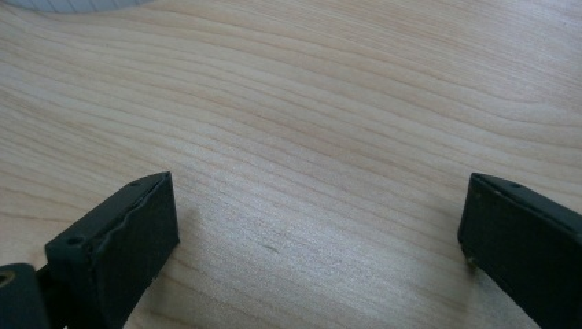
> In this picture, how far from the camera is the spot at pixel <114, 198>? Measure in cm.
6.7 centimeters.
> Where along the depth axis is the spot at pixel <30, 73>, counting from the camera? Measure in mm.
129 millimeters.
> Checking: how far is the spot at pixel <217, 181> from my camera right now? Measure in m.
0.105 meters.
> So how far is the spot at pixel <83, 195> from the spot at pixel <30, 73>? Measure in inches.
2.8 inches.
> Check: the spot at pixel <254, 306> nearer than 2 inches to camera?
No.
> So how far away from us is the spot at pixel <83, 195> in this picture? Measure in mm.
103 millimeters.
